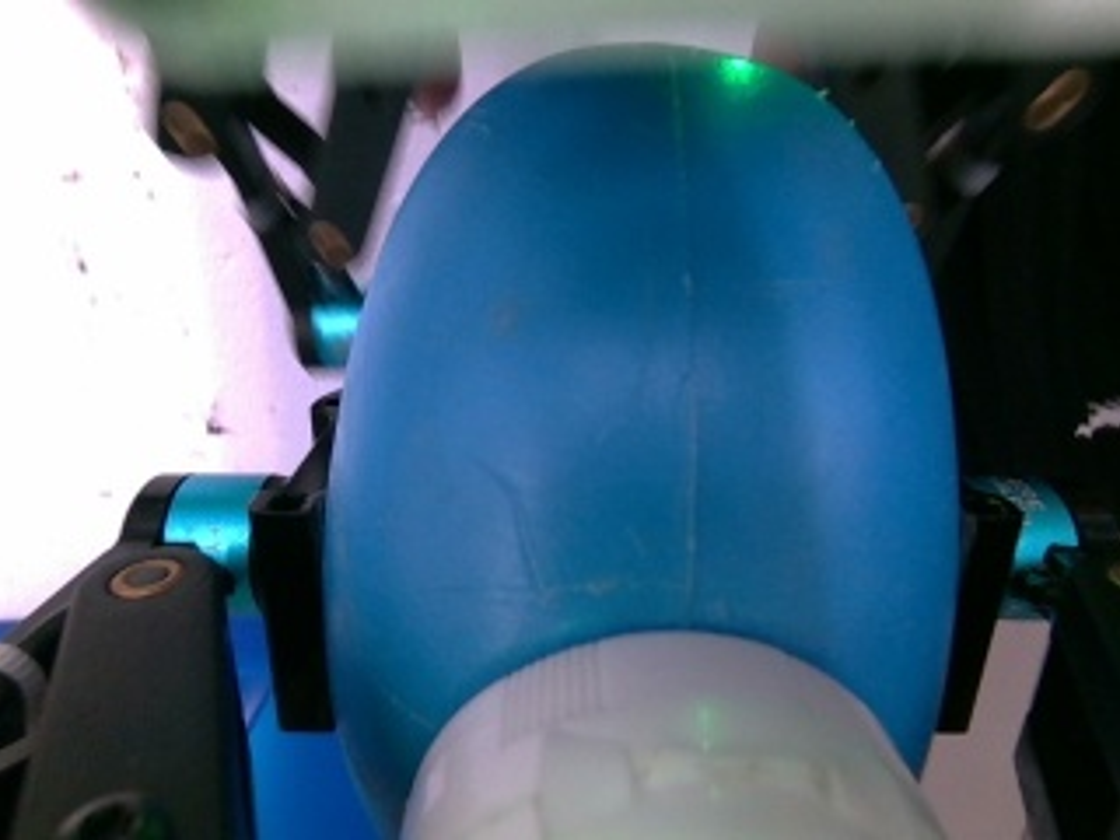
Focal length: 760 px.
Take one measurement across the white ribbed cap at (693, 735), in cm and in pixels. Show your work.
True size ~ 3.5 cm
Edges: (439, 735), (887, 735)
Size in the image = 887 - 439 = 448 px
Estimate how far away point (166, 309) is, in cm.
28.6
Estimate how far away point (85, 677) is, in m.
0.060
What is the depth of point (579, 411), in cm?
6.7
